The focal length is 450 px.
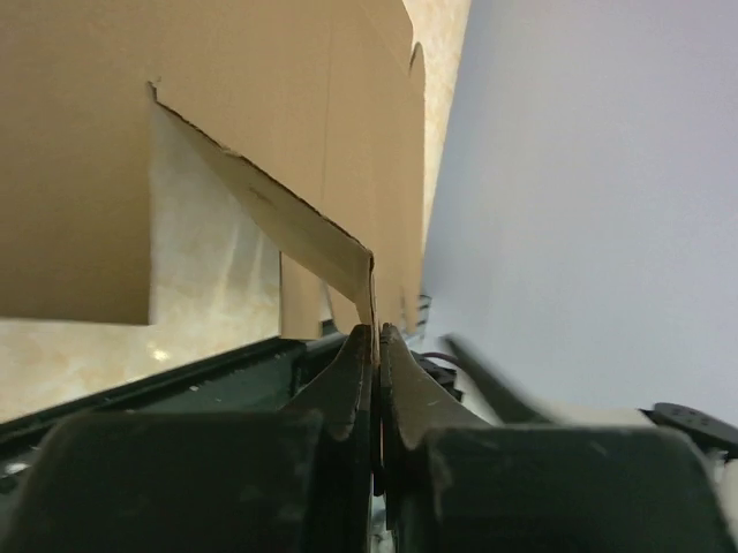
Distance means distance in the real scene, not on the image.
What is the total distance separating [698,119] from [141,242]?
2.359 ft

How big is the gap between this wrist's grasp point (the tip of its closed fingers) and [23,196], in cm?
18.5

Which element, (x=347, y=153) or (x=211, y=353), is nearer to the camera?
(x=211, y=353)

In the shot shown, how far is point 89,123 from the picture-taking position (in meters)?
0.227

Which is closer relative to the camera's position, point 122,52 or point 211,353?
point 122,52

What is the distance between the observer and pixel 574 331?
0.715 meters

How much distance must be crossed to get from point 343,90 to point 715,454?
0.479 m

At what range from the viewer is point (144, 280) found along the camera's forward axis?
277 millimetres

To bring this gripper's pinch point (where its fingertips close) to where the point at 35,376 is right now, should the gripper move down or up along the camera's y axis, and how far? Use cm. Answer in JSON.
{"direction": "down", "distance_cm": 3.4}

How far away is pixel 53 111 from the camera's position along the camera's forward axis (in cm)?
21.1

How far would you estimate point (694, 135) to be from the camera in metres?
0.626

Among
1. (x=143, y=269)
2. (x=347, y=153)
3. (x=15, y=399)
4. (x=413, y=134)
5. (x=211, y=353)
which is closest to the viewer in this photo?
(x=15, y=399)

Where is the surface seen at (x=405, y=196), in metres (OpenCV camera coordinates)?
(0.042, -0.112, 0.625)

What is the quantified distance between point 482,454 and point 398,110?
1.839 ft

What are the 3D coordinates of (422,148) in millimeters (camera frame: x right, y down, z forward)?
(68, -184, 640)

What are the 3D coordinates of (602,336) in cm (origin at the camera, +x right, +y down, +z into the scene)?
(35.5, 9.3, 69.8)

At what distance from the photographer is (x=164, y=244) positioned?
0.955 ft

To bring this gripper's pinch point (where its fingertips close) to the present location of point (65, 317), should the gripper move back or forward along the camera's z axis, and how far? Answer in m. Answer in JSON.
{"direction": "forward", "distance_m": 0.091}

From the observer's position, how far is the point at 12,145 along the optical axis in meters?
0.200

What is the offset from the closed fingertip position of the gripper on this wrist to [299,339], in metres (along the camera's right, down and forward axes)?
(-0.079, 0.045, 0.315)

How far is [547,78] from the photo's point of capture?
70.1cm

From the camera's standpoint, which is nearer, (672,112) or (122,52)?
(122,52)

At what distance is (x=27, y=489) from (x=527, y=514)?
3.5 cm

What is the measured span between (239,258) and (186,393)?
0.361 ft

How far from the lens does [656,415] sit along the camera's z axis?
1.446 feet

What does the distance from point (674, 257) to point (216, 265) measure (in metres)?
0.634

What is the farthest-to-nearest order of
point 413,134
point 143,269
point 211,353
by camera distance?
1. point 413,134
2. point 211,353
3. point 143,269
